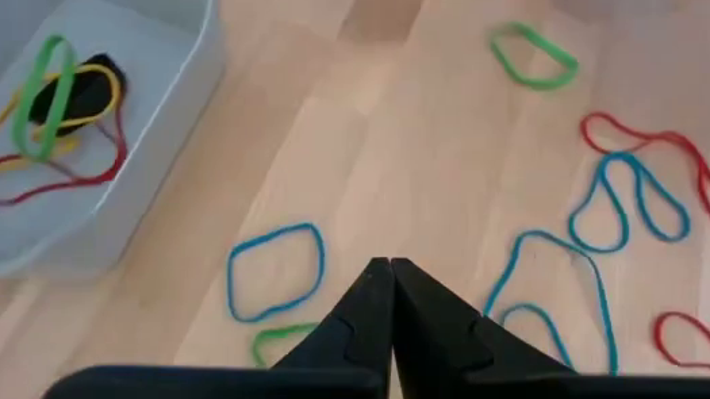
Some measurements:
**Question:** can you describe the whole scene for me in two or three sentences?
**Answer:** several colourful rubber bands in blue, green and red are scattered over a light wooden surface. on the left there's a pale container holding a few more bands and a small black object. a dark gripper reaches in from the bottom of the view.

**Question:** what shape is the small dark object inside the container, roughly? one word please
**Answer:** rectangular

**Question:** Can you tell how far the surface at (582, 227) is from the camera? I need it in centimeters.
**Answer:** about 28.7cm

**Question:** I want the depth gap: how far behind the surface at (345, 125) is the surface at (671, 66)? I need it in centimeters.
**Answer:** about 5.6cm

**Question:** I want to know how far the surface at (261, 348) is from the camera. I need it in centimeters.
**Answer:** about 23.5cm

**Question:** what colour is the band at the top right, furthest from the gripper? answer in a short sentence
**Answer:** it's green.

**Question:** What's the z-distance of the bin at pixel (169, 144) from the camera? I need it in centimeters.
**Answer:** about 24.5cm

